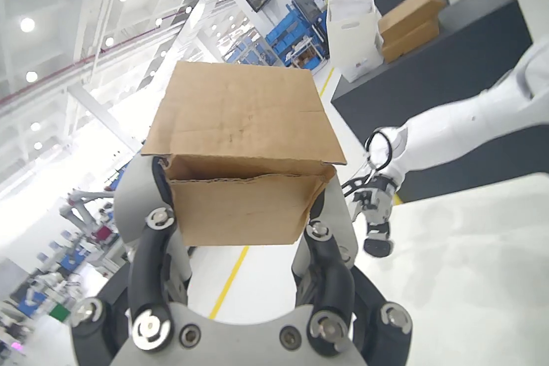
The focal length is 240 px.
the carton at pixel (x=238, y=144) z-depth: 9.5 cm
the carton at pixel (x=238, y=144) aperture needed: 8.3 cm
